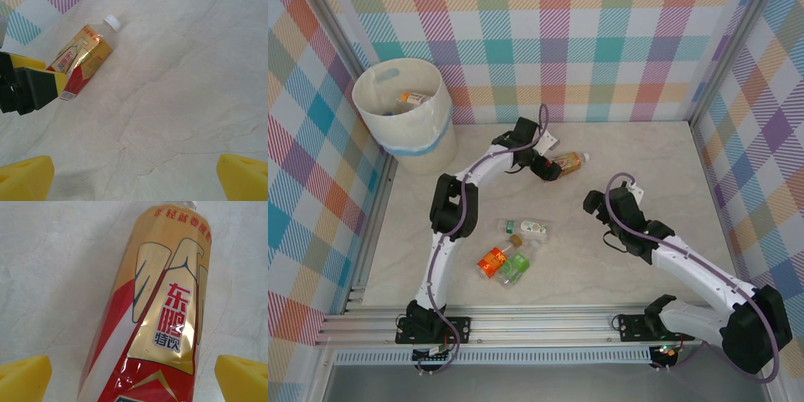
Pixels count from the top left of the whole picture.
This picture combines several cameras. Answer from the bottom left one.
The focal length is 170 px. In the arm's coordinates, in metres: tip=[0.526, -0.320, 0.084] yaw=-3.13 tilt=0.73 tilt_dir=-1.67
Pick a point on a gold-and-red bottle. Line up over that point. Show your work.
Gold-and-red bottle: at (163, 305)
Spot straight below the gripper: (132, 364)
Offset right in the image ≈ 0.016 m
Offset up in the image ≈ 0.031 m
Image right, in the arm's axes = (cos(yaw), sin(yaw)) = (cos(-3.13), sin(-3.13)) = (-1.000, -0.012)
Image up, in the arm's axes = (-sin(yaw), cos(yaw)) = (0.012, -1.000)
Move = offset right × image right + offset up × image up = 0.016 × (-1.000, -0.012) + 0.031 × (0.012, -1.000) = (-0.016, -0.031) m
Goal = tip + move = (0.526, -0.320) + (-0.016, -0.031) = (0.510, -0.351) m
Length of the move = √((-0.016)² + (-0.031)²) = 0.035 m
Lined up already (within 0.02 m)? 0.035 ≥ 0.02, so no
